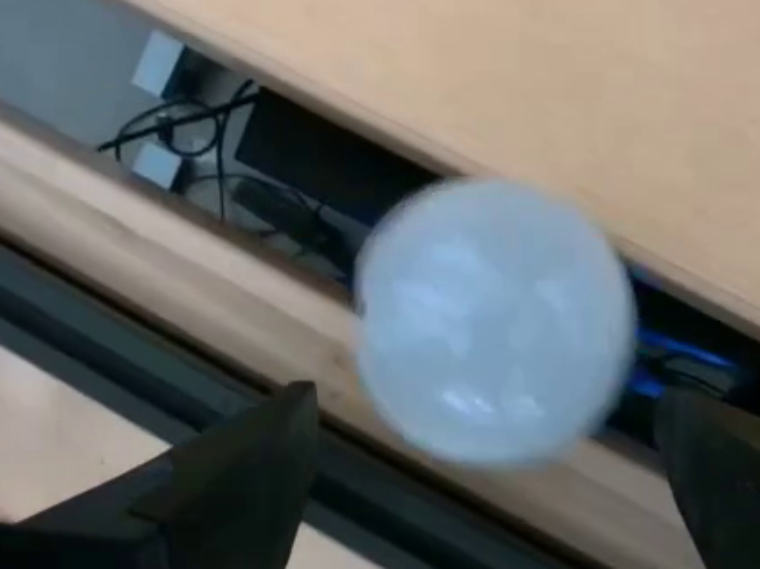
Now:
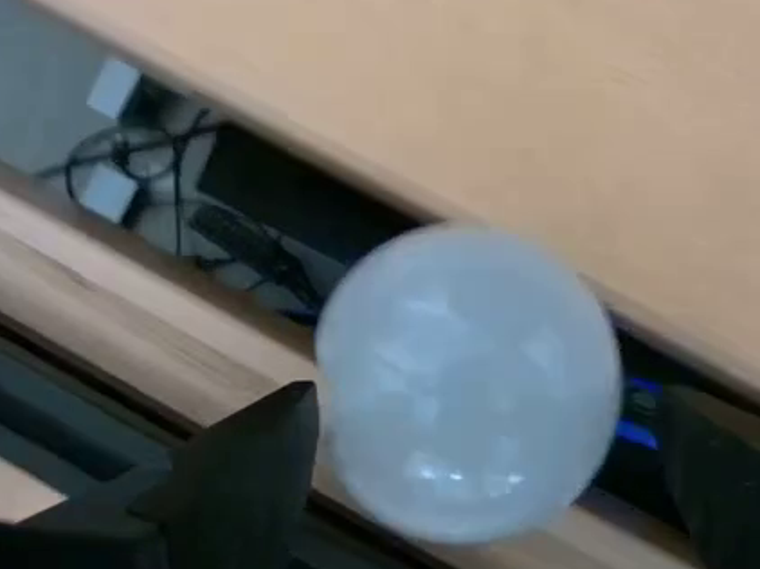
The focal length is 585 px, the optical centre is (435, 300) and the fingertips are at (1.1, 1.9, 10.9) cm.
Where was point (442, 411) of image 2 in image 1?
[462, 348]
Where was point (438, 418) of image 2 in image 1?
[458, 355]
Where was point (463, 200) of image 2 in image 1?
[484, 159]
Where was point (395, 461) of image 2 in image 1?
[422, 394]
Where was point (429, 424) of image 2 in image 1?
[451, 360]
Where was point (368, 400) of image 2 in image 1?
[400, 337]
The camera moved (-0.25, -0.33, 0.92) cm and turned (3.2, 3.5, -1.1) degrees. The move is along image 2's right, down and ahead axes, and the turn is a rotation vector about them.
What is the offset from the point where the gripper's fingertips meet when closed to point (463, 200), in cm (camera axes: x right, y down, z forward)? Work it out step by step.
Same point in image 1: (484, 159)
Lens distortion: small
With the camera's turn undone = (484, 159) rotated by (-3.2, -3.5, 1.1) degrees = (450, 194)
Parallax in x = 450 - 463 = -13 px
Pixels from centre = 450 - 435 = 15 px
Depth = (focal length · move right - pixels from centre · move ahead) / parallax = (585 · (-0.25) - 15 · 0.92) / (-13) = (-146.25 - 13.8) / (-13) = -160.05 / (-13) = 12.3 cm
Right of the camera = (x - centre x) · depth / focal length = (463 - 435) · 12.3 / 585 = 0.6 cm
Down from the camera = (y - centre y) · depth / focal length = (200 - 300) · 12.3 / 585 = -2.1 cm
From the fingertips = (right, down, depth) - fingertips = (0.6, -2.1, 12.3) - (1.1, 1.9, 10.9) = (-0.5, -4.0, 1.4) cm
Between the fingers? no
